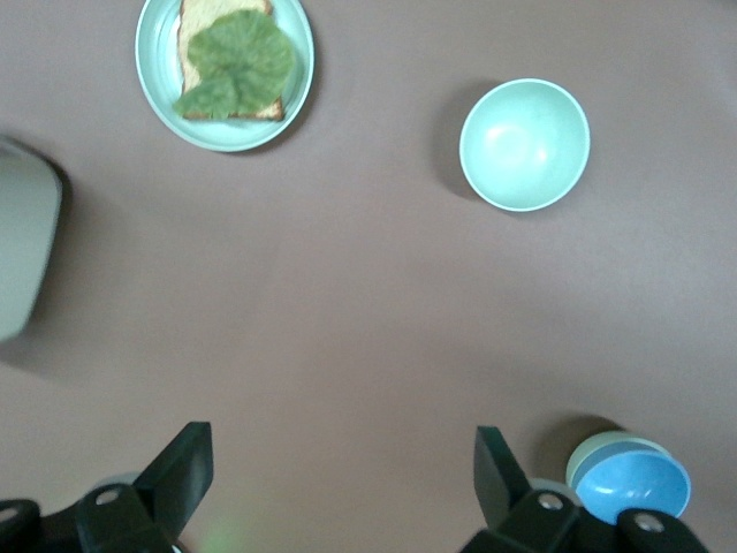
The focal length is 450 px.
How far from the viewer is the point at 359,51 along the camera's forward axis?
0.503 m

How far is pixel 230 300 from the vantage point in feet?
1.883

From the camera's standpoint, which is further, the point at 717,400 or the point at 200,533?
the point at 200,533

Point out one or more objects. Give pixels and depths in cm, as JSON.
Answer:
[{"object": "pale green bowl", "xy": [595, 451], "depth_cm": 53.9}]

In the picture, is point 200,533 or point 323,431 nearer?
point 323,431

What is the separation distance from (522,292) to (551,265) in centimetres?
4.7

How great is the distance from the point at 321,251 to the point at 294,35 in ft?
0.806

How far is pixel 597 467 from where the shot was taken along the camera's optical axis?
52.4 cm

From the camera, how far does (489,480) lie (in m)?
0.130

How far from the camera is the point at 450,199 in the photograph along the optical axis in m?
0.536

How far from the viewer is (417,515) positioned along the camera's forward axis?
2.077 feet

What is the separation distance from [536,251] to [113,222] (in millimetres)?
528

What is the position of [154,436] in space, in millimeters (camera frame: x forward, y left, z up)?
(623, 306, -217)

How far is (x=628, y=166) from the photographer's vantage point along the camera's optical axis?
518 mm

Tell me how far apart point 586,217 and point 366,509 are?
493mm

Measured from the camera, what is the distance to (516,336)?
56.9 centimetres

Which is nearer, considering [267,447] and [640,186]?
[640,186]

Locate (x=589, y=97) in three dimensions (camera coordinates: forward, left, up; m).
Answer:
(0.504, -0.247, 0.209)
